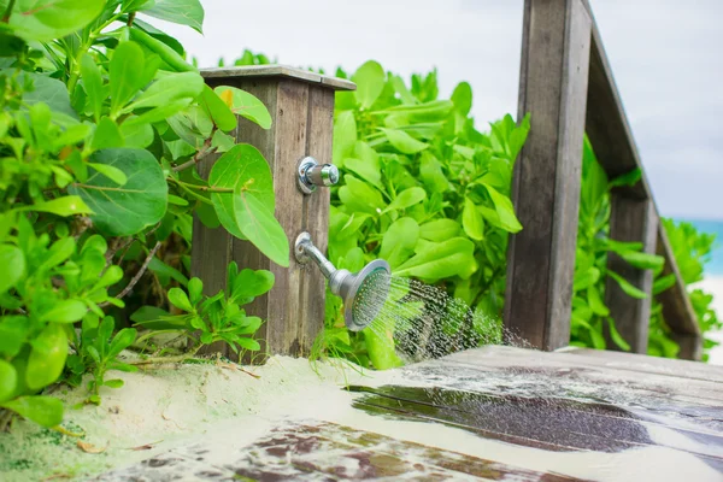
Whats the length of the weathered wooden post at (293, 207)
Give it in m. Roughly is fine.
0.4
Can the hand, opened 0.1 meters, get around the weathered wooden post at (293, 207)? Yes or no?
No
